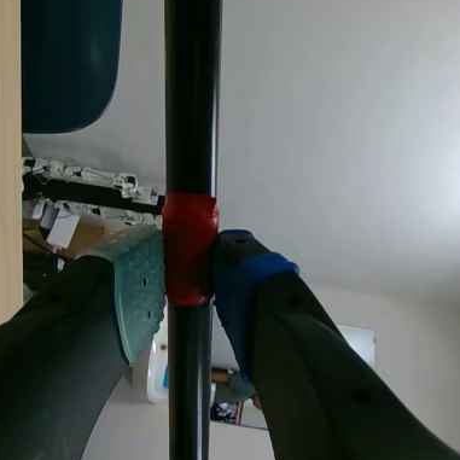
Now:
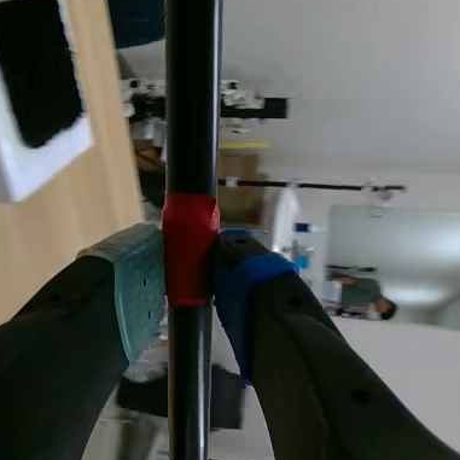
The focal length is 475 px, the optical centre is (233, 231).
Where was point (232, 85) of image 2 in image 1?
[130, 179]
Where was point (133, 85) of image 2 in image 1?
[27, 163]
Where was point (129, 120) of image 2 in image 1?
[18, 198]
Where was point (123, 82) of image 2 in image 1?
[18, 160]
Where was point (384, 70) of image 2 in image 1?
[273, 186]
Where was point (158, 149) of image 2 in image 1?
[45, 231]
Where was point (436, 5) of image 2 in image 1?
[320, 139]
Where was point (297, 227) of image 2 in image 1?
hidden
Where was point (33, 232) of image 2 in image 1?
out of view
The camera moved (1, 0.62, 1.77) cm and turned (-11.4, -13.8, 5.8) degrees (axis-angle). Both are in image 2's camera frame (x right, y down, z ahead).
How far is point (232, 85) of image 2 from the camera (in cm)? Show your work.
Same point in image 1: (130, 179)
Lens distortion: small
Without the rotation = (130, 179) rotated by (11.4, 13.8, -5.8) degrees = (235, 87)
Disparity in x = 235 - 232 = 3 px, too small to triangulate
Depth by eye ~ 188.4 cm
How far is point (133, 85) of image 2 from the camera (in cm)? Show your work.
Same point in image 1: (27, 163)
Lens distortion: small
Without the rotation = (27, 163) rotated by (11.4, 13.8, -5.8) degrees = (136, 86)
Disparity in x = 136 - 133 = 3 px, too small to triangulate
Depth by eye ~ 199.0 cm
